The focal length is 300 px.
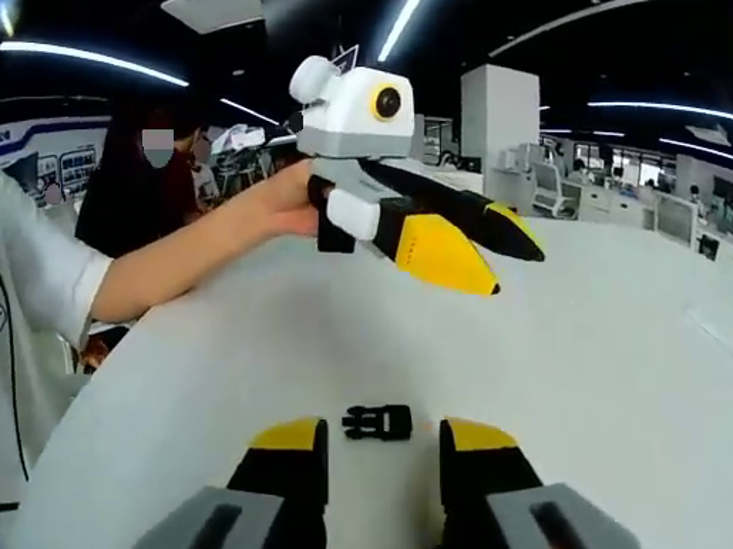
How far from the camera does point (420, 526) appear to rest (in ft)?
0.272

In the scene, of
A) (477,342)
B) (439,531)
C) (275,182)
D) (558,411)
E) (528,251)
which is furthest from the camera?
(275,182)

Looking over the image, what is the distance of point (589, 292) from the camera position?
25.6 centimetres

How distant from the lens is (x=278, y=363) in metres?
0.183

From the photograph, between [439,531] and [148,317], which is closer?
[439,531]

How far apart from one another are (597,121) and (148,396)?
21.015 feet

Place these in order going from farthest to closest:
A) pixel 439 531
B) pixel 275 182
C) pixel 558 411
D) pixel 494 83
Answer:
pixel 494 83, pixel 275 182, pixel 558 411, pixel 439 531

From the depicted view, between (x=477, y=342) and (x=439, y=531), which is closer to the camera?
(x=439, y=531)

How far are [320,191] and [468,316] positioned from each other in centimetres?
14.7

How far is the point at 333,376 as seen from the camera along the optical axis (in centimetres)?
17.1

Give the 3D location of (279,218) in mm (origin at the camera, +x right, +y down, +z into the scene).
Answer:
(-70, -46, 233)

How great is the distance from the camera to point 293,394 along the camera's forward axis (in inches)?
6.18

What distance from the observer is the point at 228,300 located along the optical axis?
26.8 centimetres

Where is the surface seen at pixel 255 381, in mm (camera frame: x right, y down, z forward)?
(-69, 64, 165)

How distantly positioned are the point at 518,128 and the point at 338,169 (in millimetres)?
5483

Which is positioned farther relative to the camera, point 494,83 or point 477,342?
point 494,83

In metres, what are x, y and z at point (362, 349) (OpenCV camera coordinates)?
(-0.003, 0.050, 0.195)

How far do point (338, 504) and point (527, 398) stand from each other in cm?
11.6

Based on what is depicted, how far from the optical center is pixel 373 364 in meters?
0.180

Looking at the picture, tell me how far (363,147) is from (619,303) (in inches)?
11.51

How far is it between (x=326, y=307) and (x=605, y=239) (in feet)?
1.886

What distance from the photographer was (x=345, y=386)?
0.163m

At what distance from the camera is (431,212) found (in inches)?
5.59
